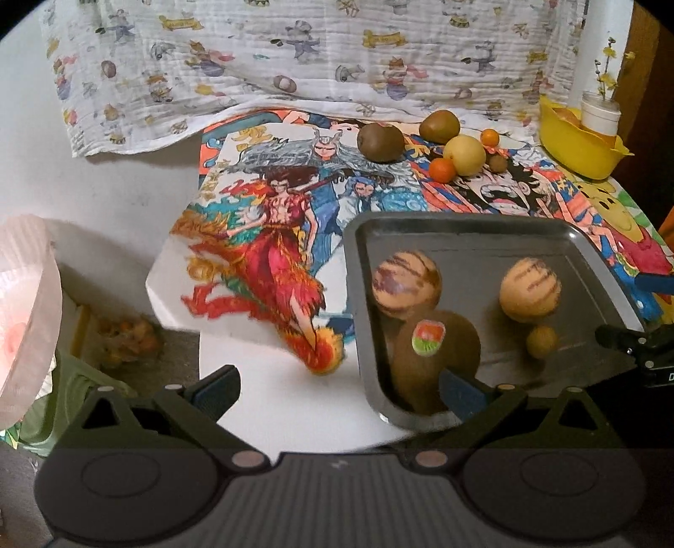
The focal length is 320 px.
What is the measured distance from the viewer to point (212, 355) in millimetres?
209

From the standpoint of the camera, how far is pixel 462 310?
24.3 centimetres

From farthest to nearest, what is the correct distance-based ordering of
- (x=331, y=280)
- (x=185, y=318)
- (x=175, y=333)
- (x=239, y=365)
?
(x=175, y=333) → (x=331, y=280) → (x=239, y=365) → (x=185, y=318)

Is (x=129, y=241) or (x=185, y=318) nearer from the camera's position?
(x=185, y=318)

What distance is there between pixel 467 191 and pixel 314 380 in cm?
29.8

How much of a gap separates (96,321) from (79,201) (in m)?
0.481

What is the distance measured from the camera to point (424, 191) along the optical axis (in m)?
0.343

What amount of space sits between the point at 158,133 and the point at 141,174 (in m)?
0.122

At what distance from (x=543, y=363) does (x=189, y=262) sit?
280 millimetres

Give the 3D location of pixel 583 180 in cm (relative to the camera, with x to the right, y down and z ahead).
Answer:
(46.9, -21.7, 43.6)

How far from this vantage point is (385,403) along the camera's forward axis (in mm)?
177

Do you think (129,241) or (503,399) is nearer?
(503,399)

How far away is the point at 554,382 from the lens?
18.3cm

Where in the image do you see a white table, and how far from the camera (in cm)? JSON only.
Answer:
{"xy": [269, 405], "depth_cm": 19.2}

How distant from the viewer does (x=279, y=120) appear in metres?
0.416

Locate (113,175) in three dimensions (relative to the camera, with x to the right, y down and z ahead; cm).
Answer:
(-45.7, -23.5, 47.6)

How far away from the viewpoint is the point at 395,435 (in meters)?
0.182

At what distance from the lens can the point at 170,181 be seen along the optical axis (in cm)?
52.6
